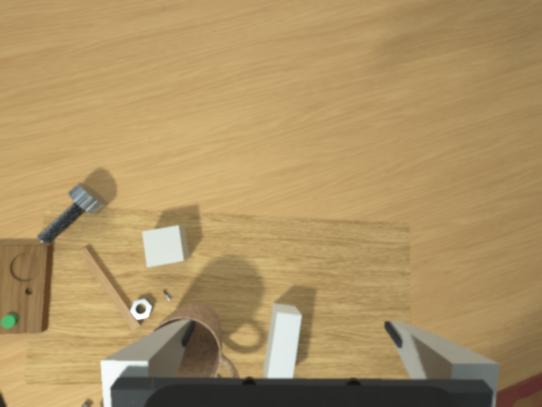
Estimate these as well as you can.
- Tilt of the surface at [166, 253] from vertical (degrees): 90
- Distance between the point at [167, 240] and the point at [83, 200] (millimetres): 127
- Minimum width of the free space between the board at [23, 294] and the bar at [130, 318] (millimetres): 40
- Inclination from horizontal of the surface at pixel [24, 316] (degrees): 0
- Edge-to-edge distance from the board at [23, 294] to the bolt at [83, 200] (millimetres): 6
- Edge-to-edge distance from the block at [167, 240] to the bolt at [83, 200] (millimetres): 72
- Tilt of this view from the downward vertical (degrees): 8
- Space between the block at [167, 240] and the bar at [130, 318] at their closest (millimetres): 66
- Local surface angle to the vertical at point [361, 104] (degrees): 90
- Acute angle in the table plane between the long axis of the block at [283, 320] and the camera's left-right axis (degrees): 81
